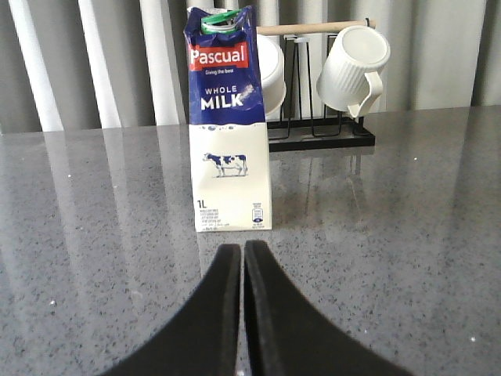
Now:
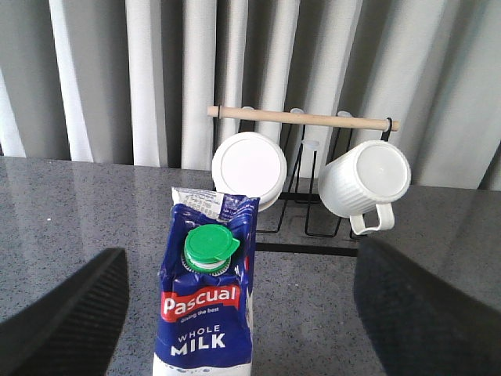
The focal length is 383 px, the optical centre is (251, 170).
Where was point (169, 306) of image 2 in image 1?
[195, 55]
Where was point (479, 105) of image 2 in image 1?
[451, 23]
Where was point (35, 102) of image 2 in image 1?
[68, 79]
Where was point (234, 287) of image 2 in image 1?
[242, 46]
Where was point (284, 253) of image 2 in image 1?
[296, 150]
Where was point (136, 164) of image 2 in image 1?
[158, 124]
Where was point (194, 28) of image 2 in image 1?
out of view
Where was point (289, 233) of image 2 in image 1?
[298, 137]
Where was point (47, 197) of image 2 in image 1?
[85, 146]
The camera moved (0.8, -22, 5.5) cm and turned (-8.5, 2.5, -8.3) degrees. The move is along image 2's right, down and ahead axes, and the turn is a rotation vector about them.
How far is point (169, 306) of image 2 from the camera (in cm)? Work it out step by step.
In image 1: (195, 55)
Lens distortion: small
Without the rotation = (195, 55) rotated by (8.5, -2.5, 8.3) degrees = (197, -20)
Parallax in y = -20 - 306 = -326 px
Pixels from centre = -20 - 170 = -190 px
Depth = (focal length * move down - pixels from centre * move ahead) / parallax = (383 * (-22) - (-190) * 5.5) / (-326) = (-8426 - (-1045)) / (-326) = -7381 / (-326) = 22.6 cm
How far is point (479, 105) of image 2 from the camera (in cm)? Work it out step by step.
In image 1: (451, 23)
Lens distortion: small
Without the rotation = (451, 23) rotated by (8.5, -2.5, 8.3) degrees = (466, -10)
Parallax in y = -10 - 105 = -115 px
Pixels from centre = -10 - 170 = -180 px
Depth = (focal length * move down - pixels from centre * move ahead) / parallax = (383 * (-22) - (-180) * 5.5) / (-115) = (-8426 - (-990)) / (-115) = -7436 / (-115) = 64.7 cm
